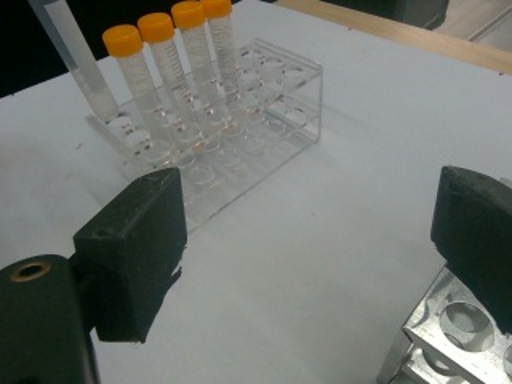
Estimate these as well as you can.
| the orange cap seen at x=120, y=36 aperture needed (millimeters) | 20 |
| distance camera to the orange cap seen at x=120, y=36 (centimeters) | 20.3 |
